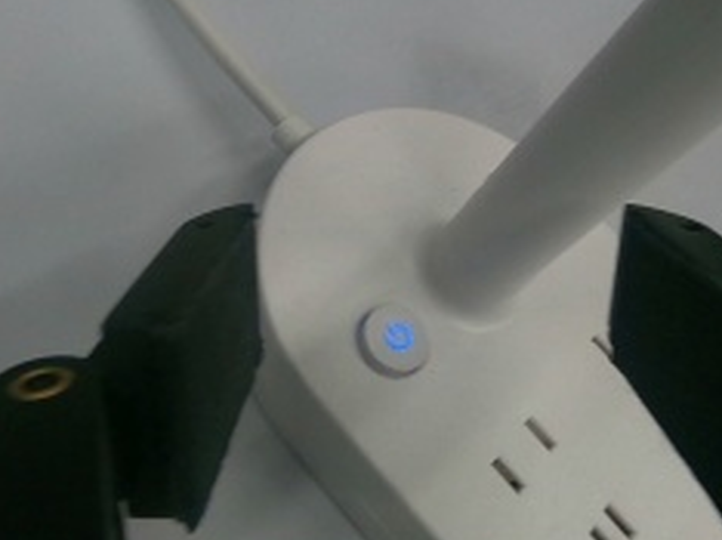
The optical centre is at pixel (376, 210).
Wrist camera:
Input: position of the round button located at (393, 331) wrt camera, x right, y down, z forward, units mm?
Output: (3, 26, 142)
